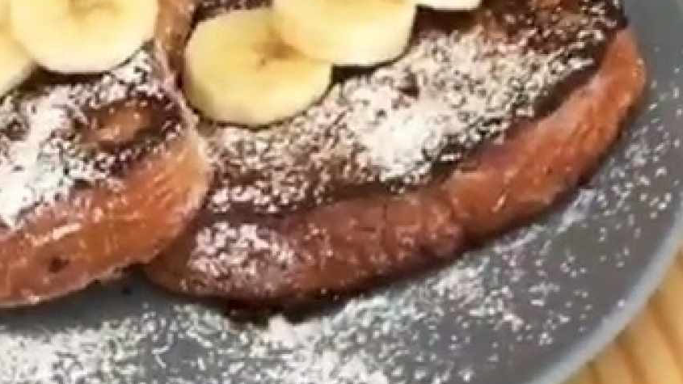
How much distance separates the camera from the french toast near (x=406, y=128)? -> 26.7 inches
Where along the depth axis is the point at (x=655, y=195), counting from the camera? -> 26.4 inches
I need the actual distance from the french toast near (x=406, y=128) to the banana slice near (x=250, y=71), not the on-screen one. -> 1.6 inches
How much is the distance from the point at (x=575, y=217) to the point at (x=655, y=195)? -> 0.7 inches
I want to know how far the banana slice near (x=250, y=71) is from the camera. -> 27.1 inches
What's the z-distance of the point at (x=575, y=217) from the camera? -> 26.4 inches
